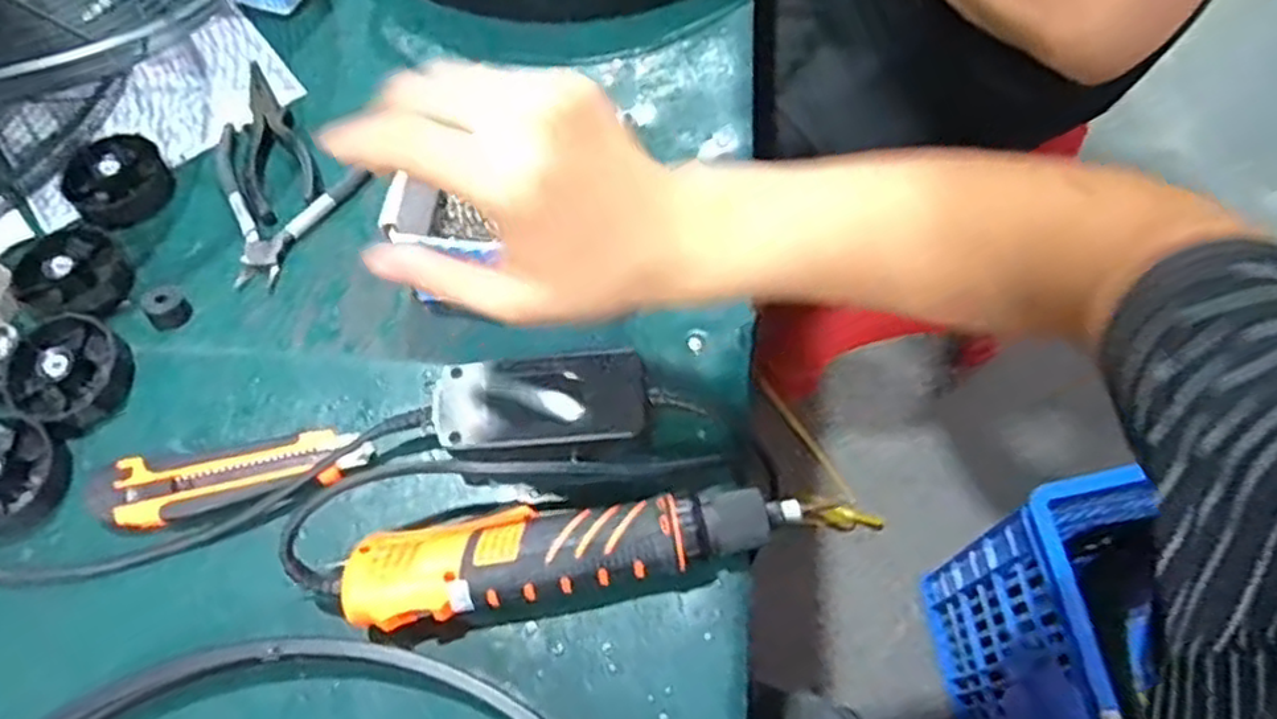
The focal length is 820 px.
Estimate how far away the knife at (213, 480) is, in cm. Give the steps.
Opposite edges: (87, 497), (374, 455)
Physical size parallel to the image plane ~ 17.0 cm
Size in pixels = sqrt((374 - 87)**2 + (497 - 455)**2) = 290 px
Distance from the camera = focal length * physical size / size in pixels = 820 * 17.0 / 290 = 48.1 cm
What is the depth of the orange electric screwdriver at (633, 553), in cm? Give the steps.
Opposite edges: (338, 606), (851, 506)
Physical size parallel to the image plane ~ 28.2 cm
Size in pixels = sqrt((851 - 338)**2 + (606 - 506)**2) = 523 px
Distance from the camera = focal length * physical size / size in pixels = 820 * 28.2 / 523 = 44.2 cm
